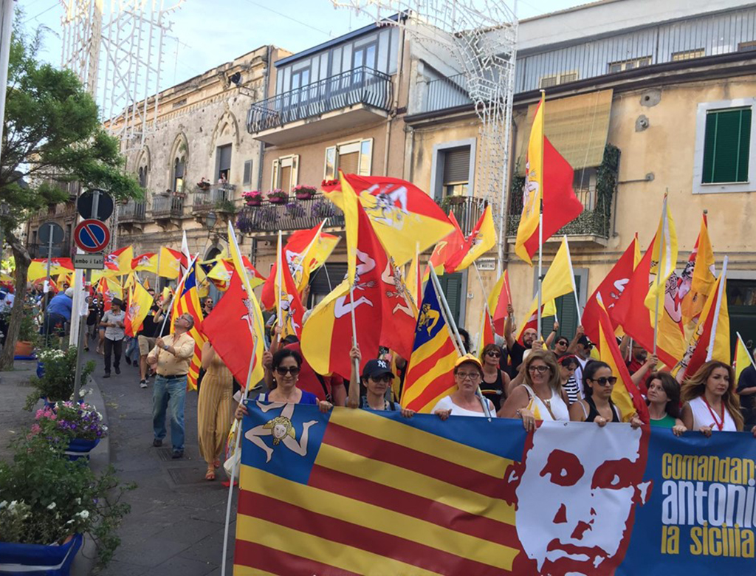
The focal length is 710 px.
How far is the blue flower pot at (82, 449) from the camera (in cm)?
673.8
